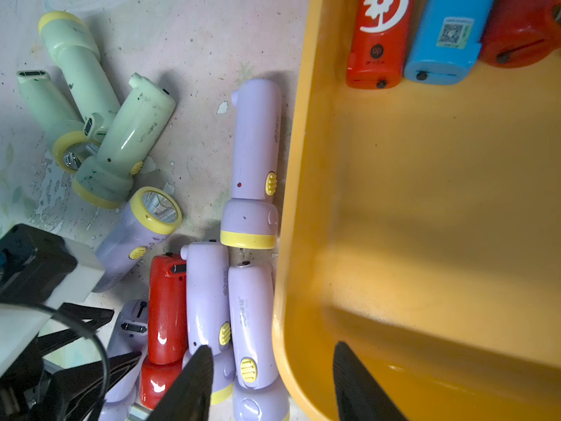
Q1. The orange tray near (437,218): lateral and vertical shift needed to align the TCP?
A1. 120 mm right and 12 mm up.

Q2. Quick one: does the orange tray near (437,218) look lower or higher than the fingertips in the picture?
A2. Higher.

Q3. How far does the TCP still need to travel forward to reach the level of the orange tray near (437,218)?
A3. 90 mm.

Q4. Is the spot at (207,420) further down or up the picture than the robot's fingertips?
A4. Down.

